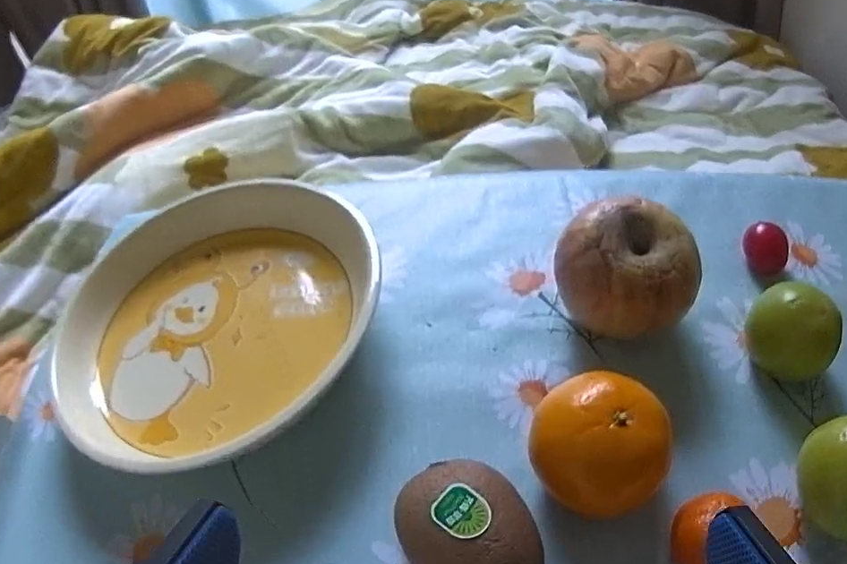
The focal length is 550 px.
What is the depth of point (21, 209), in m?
0.627
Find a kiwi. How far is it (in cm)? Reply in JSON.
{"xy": [466, 534], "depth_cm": 18.6}
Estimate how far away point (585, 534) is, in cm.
22.0
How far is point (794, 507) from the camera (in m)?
0.218
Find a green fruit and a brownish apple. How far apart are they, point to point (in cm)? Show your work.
Green fruit: at (794, 323), depth ≈ 23.3 cm
Brownish apple: at (625, 259), depth ≈ 23.9 cm
Offset in the image plane ≈ 9.0 cm
Depth offset = 23.9 - 23.3 = 0.6 cm
Distance = sqrt(offset in the image plane^2 + depth offset^2) = sqrt(9.0^2 + 0.6^2) = 9.0 cm
